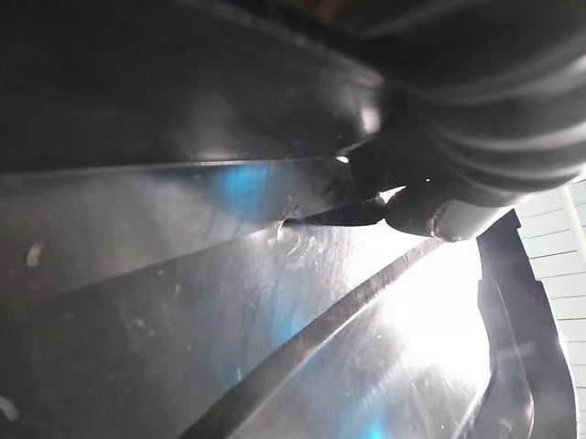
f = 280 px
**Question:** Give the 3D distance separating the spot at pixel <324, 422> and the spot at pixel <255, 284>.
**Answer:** 55 mm

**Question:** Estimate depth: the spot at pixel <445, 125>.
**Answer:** 65 mm

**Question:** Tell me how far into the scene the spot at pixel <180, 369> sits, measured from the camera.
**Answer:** 63 mm

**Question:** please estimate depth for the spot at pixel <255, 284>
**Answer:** 80 mm

